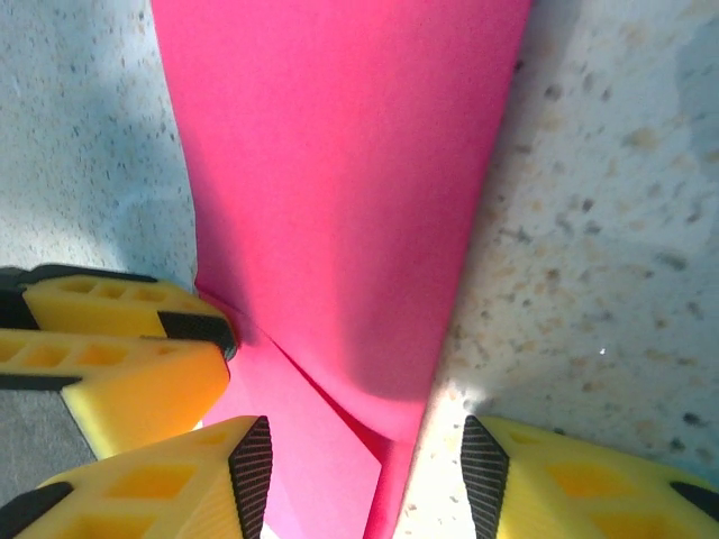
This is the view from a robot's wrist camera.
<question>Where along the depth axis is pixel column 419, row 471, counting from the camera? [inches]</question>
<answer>Depth: 4.2 inches.</answer>
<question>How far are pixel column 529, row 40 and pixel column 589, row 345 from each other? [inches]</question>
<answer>Looks like 1.9 inches.</answer>
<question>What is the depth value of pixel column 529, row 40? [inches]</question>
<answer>Roughly 2.6 inches.</answer>
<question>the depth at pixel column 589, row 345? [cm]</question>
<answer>7.2 centimeters, roughly.</answer>
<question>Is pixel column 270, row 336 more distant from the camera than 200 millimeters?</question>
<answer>no</answer>
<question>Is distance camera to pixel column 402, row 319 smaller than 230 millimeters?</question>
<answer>yes</answer>
